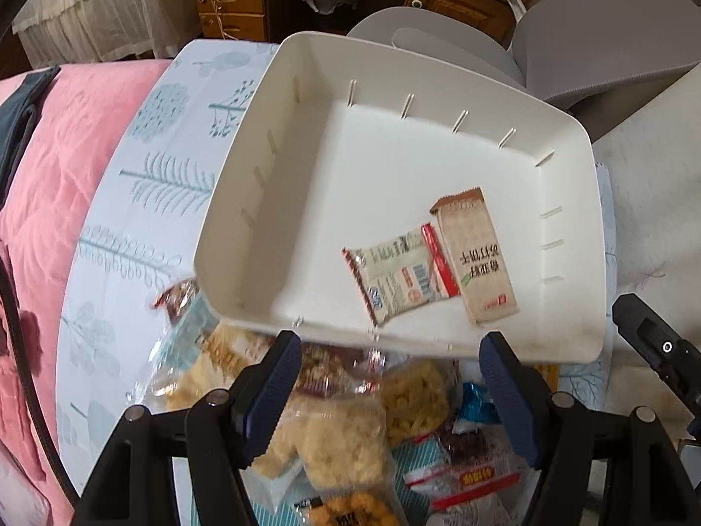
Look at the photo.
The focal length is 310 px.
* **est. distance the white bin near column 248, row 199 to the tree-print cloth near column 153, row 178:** 13.7 centimeters
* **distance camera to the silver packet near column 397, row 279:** 27.2 centimeters
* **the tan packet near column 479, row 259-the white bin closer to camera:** the white bin
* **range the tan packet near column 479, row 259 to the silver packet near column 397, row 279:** 8.2 centimeters
